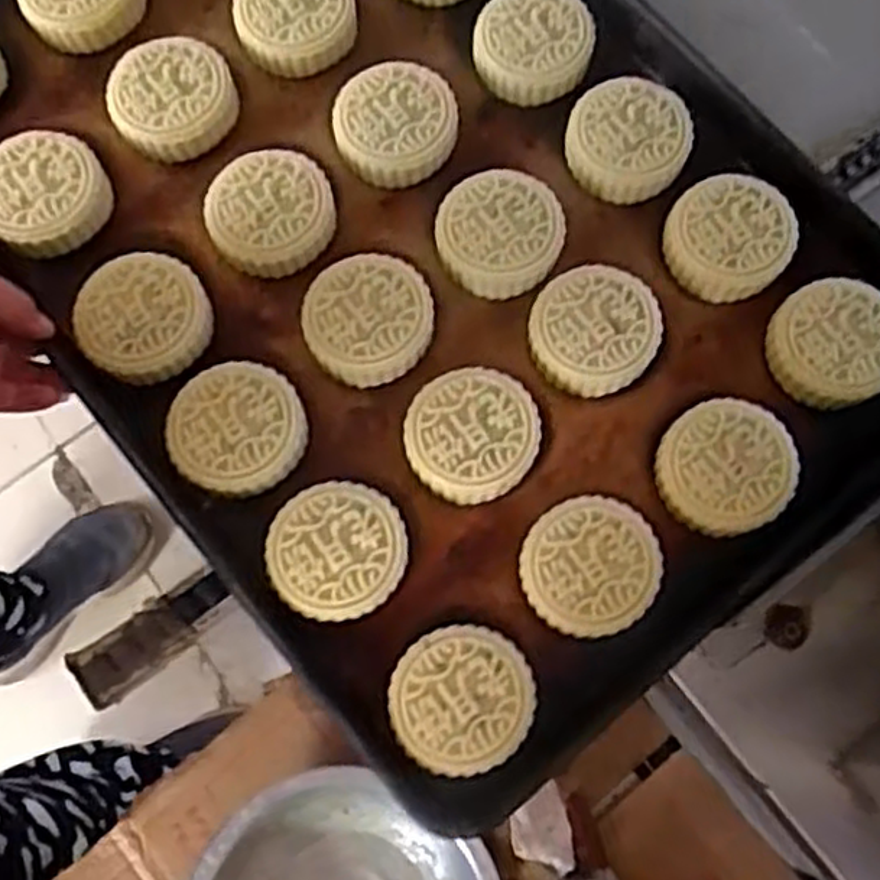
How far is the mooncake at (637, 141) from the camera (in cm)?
54.2
